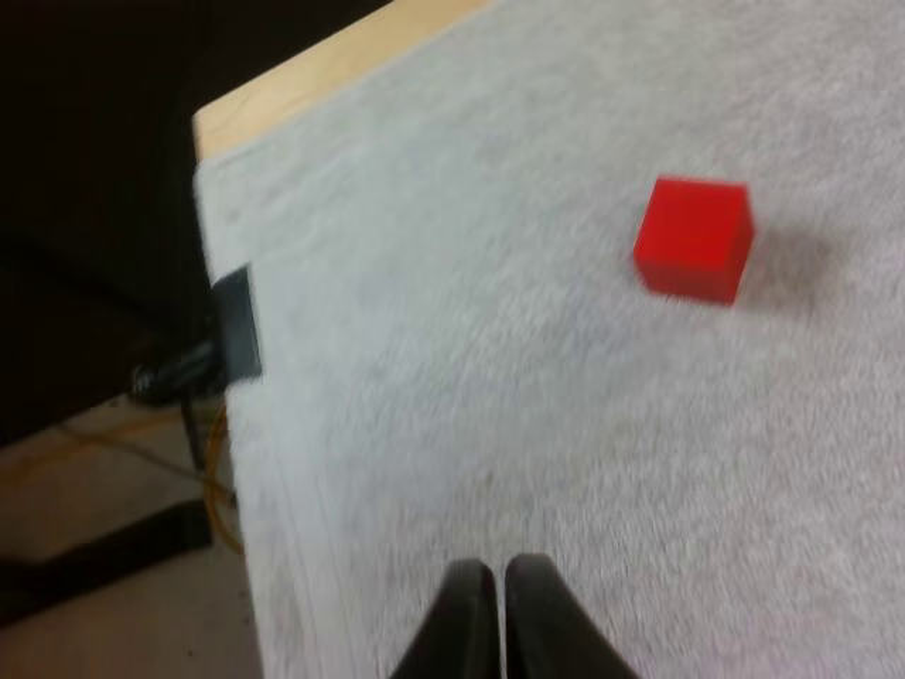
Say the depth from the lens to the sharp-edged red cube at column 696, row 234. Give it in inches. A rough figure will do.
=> About 14 inches
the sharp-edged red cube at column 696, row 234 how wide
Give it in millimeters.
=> About 50 millimeters
